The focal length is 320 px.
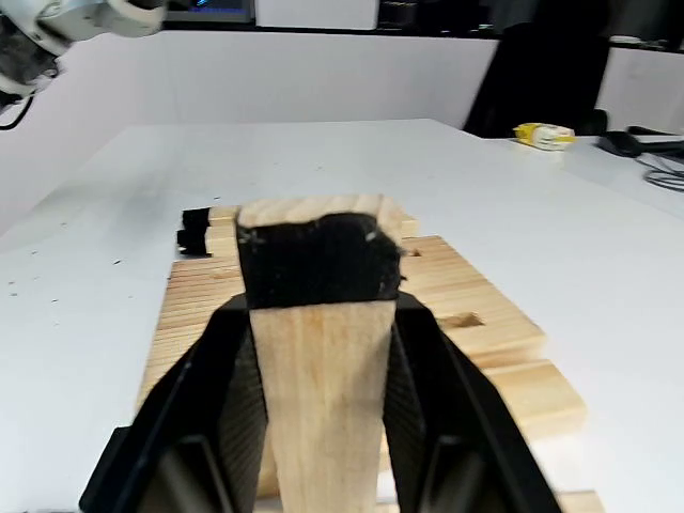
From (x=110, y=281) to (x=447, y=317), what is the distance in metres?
0.275

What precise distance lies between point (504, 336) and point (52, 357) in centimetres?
29.0

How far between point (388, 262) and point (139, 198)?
0.457m

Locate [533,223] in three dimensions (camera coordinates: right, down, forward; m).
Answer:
(0.233, -0.060, 0.376)

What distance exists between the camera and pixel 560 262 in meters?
0.310

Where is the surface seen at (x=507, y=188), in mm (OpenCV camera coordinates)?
(251, -124, 465)

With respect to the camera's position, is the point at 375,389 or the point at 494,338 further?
the point at 494,338

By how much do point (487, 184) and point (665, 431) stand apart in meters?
0.381

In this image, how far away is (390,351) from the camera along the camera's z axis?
7.2 centimetres

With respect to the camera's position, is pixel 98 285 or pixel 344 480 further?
pixel 98 285

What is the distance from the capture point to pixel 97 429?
0.174m

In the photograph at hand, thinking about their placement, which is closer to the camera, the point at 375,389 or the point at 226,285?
the point at 375,389

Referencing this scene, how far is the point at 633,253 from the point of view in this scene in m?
0.325

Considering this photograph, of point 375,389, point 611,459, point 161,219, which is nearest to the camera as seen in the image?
point 375,389

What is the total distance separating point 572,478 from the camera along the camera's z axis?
15.5 cm

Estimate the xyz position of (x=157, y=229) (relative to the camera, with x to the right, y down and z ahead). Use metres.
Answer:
(-0.192, -0.051, 0.359)

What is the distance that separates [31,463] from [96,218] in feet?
0.978

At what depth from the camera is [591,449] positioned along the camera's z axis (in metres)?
0.167

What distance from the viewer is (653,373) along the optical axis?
205 millimetres

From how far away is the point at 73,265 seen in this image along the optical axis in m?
0.298

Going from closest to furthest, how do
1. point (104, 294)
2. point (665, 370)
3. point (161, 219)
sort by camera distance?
point (665, 370) → point (104, 294) → point (161, 219)

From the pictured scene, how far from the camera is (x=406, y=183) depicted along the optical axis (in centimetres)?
48.2
